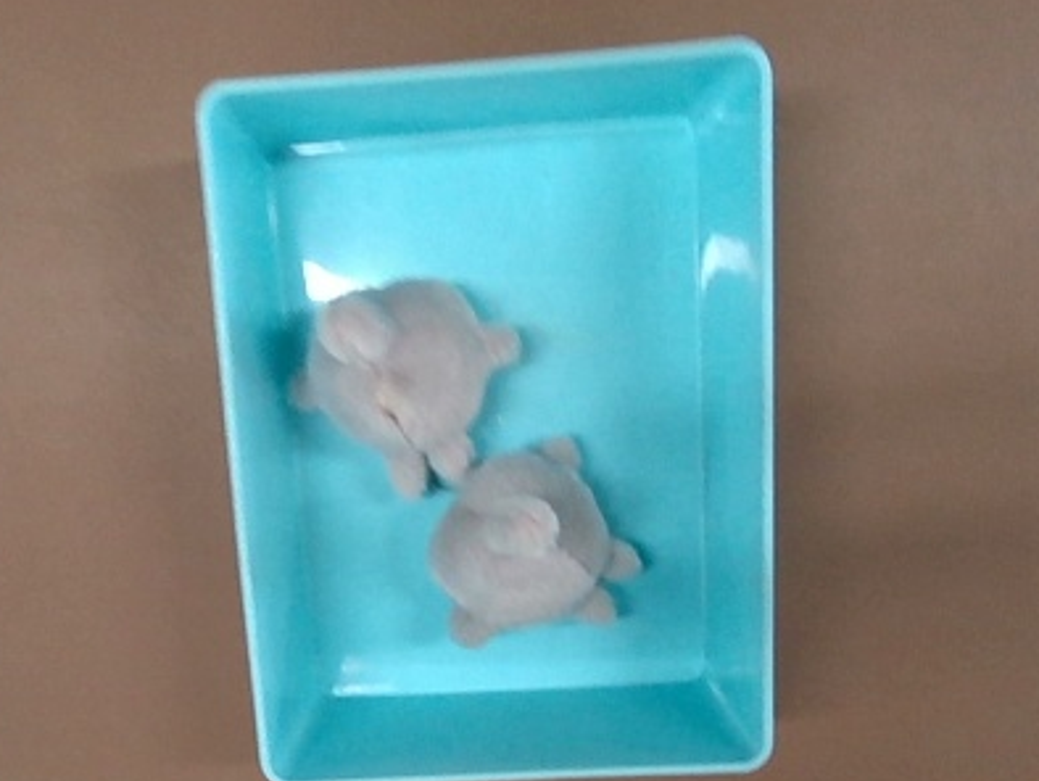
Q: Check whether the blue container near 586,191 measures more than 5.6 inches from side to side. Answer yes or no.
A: Yes
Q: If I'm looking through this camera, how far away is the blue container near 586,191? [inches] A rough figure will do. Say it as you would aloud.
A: Twenty-one inches
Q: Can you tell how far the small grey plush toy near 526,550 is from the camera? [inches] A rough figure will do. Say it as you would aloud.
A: Nineteen inches
